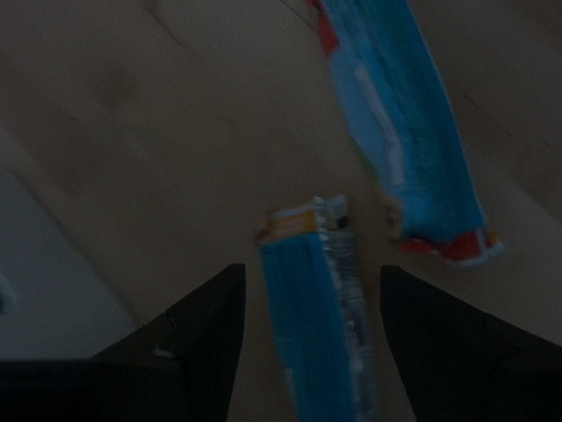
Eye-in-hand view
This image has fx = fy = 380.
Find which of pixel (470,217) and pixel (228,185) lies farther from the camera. pixel (228,185)
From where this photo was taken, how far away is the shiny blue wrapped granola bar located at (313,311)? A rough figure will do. 14 cm
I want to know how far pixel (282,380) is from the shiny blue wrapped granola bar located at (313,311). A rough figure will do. 4 cm
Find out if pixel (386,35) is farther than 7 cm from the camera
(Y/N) Y
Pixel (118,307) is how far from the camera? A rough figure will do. 16 cm
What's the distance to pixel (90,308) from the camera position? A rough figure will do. 15 cm
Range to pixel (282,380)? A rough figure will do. 16 cm
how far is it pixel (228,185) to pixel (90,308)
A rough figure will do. 7 cm
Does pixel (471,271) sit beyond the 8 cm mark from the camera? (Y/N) Y
